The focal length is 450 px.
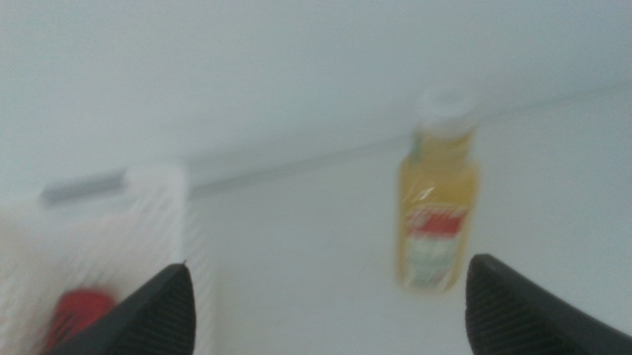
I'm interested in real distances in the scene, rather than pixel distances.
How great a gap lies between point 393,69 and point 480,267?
43.1cm

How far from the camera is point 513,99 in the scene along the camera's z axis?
58.1cm

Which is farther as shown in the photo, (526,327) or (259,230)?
(259,230)

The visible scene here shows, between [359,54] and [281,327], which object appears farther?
[359,54]

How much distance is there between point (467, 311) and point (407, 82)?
1.450 feet

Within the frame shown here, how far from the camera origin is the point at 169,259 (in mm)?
332

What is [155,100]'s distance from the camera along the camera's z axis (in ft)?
1.57

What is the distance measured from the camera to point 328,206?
527 millimetres

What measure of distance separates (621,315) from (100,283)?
0.50 meters

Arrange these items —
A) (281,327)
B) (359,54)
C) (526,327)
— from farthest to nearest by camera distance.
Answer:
(359,54) → (281,327) → (526,327)

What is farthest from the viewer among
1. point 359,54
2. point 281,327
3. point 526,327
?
point 359,54

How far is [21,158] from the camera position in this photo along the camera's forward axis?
0.50 m

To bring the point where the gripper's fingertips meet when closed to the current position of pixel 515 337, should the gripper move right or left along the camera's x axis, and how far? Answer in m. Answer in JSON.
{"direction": "right", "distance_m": 0.037}

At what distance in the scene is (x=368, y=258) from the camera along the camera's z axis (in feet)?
1.54

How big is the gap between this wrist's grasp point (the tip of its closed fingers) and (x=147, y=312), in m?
0.05

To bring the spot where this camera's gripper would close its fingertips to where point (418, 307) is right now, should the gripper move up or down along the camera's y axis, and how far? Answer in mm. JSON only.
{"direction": "down", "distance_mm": 93}

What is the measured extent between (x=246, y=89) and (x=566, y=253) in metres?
0.37

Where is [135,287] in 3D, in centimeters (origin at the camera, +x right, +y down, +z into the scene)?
(-18.9, 11.6, 47.2)

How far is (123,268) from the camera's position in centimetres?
46.6

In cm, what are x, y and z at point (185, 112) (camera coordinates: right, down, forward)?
(-14.6, -7.2, 50.1)

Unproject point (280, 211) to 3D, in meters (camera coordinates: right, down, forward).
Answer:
(-0.041, 0.040, 0.531)

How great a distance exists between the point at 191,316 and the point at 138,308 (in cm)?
2.4

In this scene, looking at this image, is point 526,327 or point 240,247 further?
point 240,247

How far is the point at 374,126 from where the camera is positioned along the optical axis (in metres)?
0.57

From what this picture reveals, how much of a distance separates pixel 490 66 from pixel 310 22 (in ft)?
0.76

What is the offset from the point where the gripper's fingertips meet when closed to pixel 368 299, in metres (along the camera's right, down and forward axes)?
(0.048, 0.089, 0.320)

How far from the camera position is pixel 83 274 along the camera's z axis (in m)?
0.47
